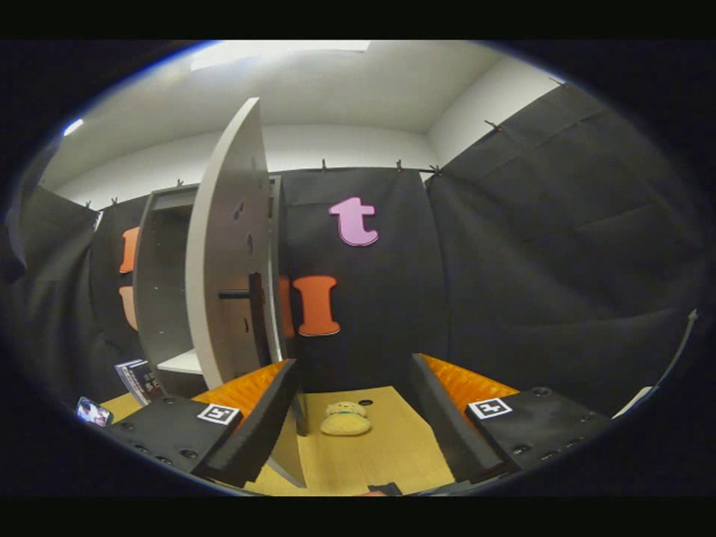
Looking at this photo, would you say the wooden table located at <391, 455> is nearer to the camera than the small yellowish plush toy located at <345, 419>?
Yes
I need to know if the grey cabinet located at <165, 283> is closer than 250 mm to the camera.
No
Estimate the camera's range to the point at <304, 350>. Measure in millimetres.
945
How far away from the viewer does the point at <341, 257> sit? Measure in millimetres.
1052
